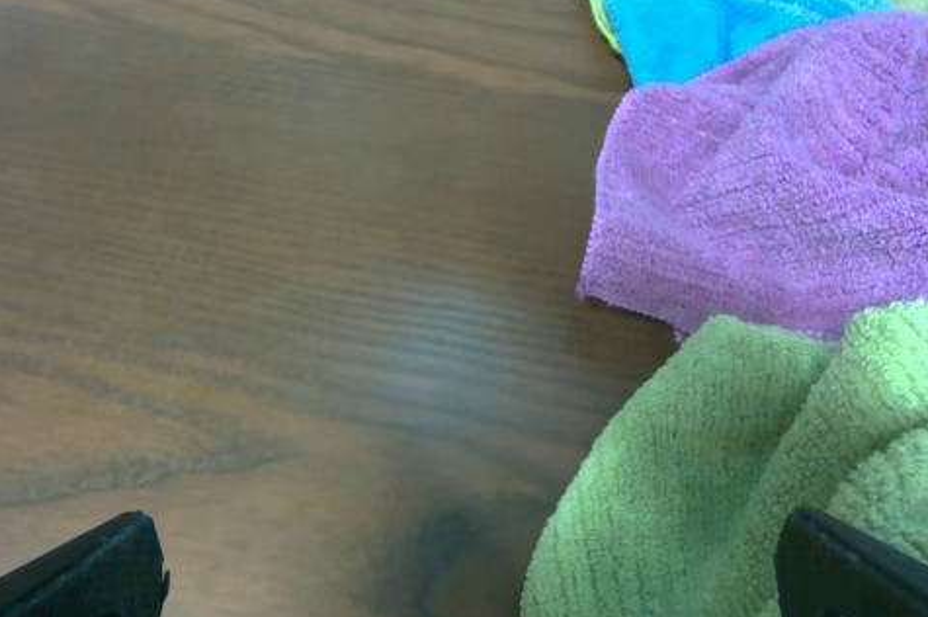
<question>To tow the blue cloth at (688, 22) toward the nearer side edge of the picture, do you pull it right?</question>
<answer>Yes.</answer>
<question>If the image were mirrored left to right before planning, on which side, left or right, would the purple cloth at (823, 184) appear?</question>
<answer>Left.</answer>
